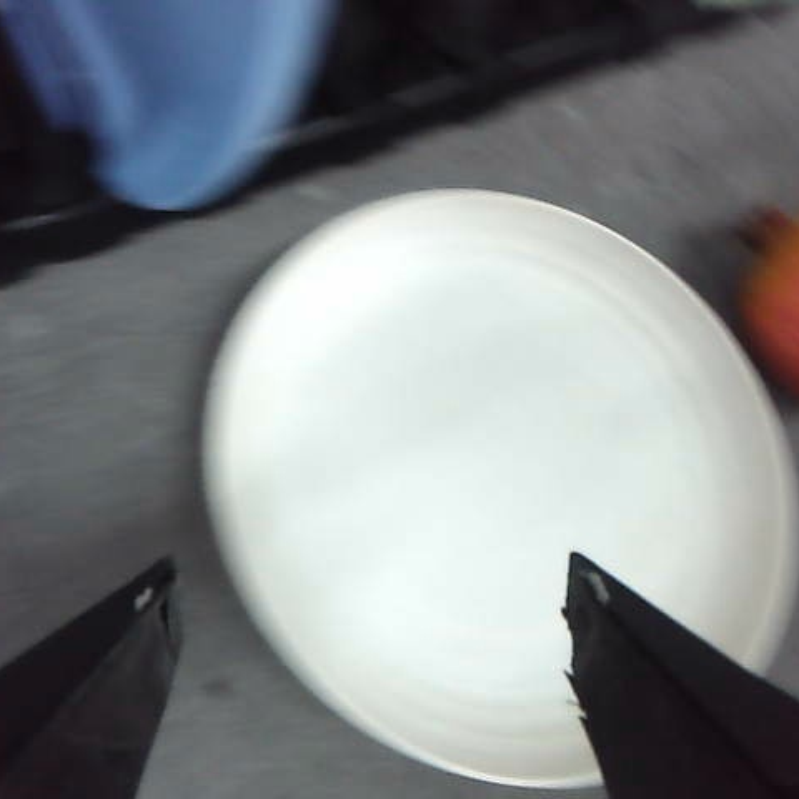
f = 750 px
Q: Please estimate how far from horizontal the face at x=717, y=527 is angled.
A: About 22°.
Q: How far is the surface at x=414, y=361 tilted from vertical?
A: About 87°.
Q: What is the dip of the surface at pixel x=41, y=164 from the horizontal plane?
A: About 1°.
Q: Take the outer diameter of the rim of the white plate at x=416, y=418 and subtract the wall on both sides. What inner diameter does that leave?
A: About 19.9 centimetres.
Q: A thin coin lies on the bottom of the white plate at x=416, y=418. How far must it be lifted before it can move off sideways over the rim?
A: About 2.1 centimetres.
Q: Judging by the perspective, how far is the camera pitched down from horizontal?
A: About 68°.
